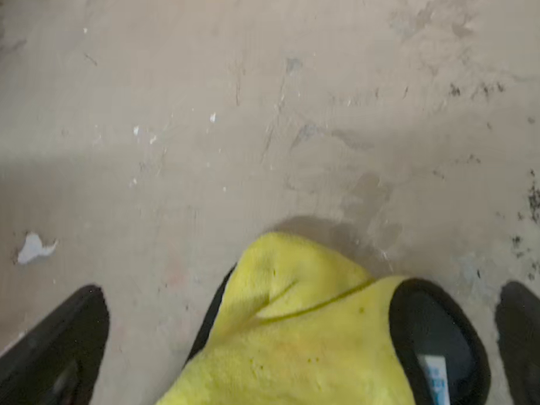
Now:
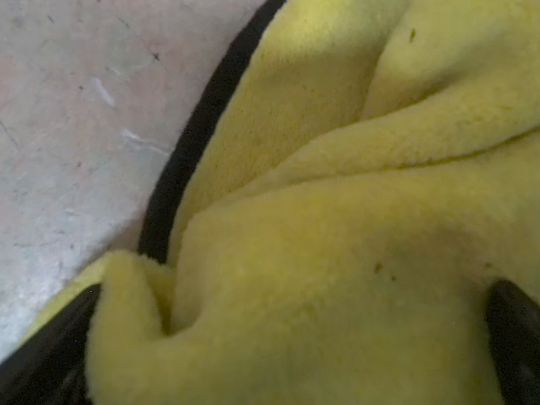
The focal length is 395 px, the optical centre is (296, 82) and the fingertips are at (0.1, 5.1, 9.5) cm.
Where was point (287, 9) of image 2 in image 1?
[233, 273]
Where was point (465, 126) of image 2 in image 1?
[298, 303]
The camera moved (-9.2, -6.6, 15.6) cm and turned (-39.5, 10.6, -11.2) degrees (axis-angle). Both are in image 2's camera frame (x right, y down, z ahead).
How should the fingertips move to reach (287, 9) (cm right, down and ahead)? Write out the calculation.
Same point in image 1: (233, 273)
Lens distortion: small
With the camera's turn undone = (233, 273) rotated by (39.5, -10.6, 11.2) degrees = (151, -34)
Shift in x = 151 − 287 = -136 px
Pixels from centre = 151 − 296 = -145 px
Depth = (focal length × move right − pixels from centre × move ahead) ÷ shift = (395 × (-9.2) − (-145) × 15.6) ÷ (-136) = (-3634 − (-2262)) ÷ (-136) = -1372 ÷ (-136) = 10.1 cm
Right of the camera ≈ -0.2 cm
Down from the camera ≈ -1.7 cm
From the fingertips = (right, down, depth) − fingertips = (-0.2, -1.7, 10.1) − (0.1, 5.1, 9.5) = (-0.3, -6.8, 0.6) cm
Between the fingers? no
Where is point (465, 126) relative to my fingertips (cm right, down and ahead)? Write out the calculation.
Same point in image 1: (298, 303)
Lens distortion: small
With the camera's turn undone = (298, 303) rotated by (39.5, -10.6, 11.2) degrees = (212, 2)
Shift in x = 212 − 465 = -253 px
Pixels from centre = 212 − 296 = -84 px
Depth = (focal length × move right − pixels from centre × move ahead) ÷ shift = (395 × (-9.2) − (-84) × 15.6) ÷ (-253) = (-3634 − (-1310.4)) ÷ (-253) = -2323.6 ÷ (-253) = 9.2 cm
Right of the camera = (x − centre x) × depth ÷ focal length = (465 − 296) × 9.2 ÷ 395 = 3.9 cm
Down from the camera = (y − centre y) × depth ÷ focal length = (126 − 82) × 9.2 ÷ 395 = 1.0 cm
From the fingertips = (right, down, depth) − fingertips = (3.9, 1.0, 9.2) − (0.1, 5.1, 9.5) = (3.8, -4.1, -0.3) cm
Between the fingers? no
